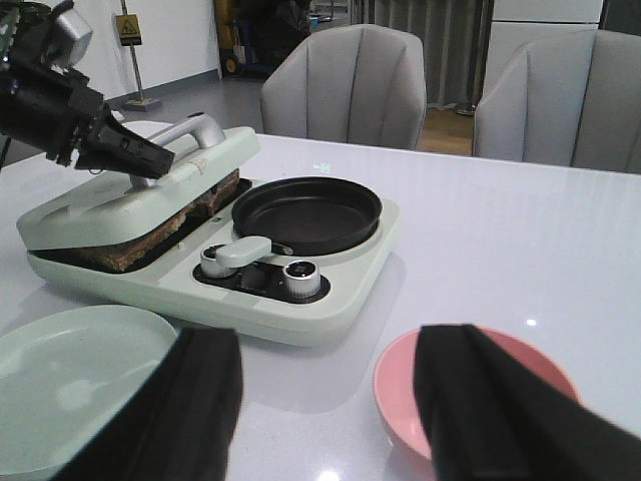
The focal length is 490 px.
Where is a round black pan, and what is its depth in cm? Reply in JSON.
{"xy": [318, 215], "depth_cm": 57.0}
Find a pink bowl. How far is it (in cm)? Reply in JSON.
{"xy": [395, 366], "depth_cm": 36.2}
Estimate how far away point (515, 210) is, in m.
0.691
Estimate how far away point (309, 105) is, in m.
1.443
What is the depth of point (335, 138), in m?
1.467
